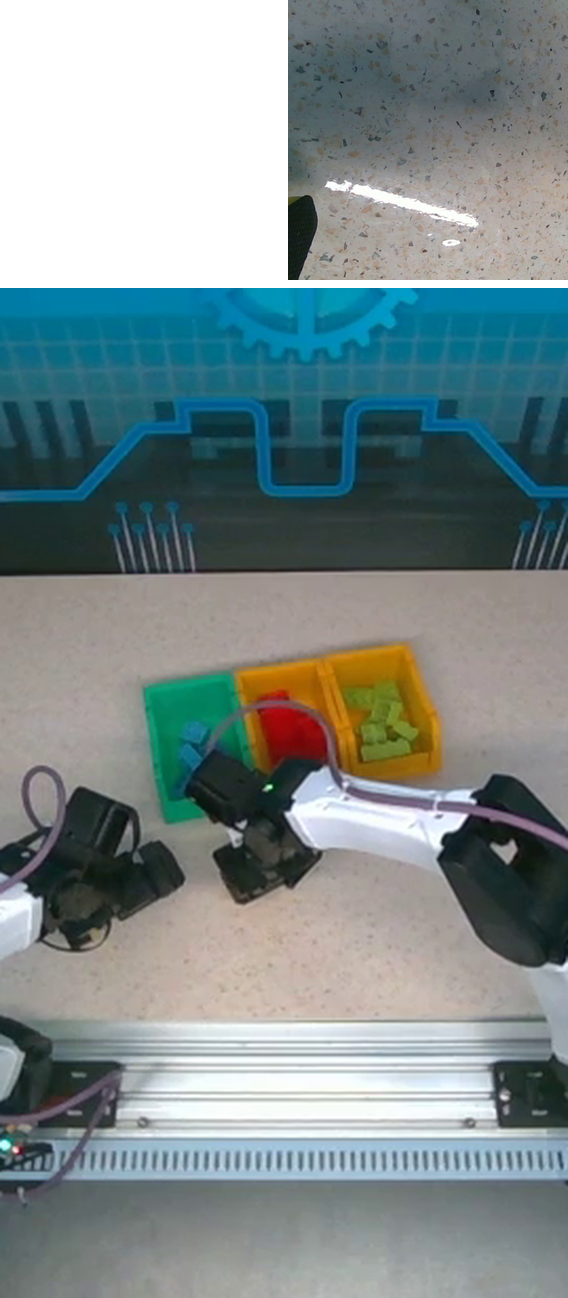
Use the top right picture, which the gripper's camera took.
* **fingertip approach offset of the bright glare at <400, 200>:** 2.2 cm
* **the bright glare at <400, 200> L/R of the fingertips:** left
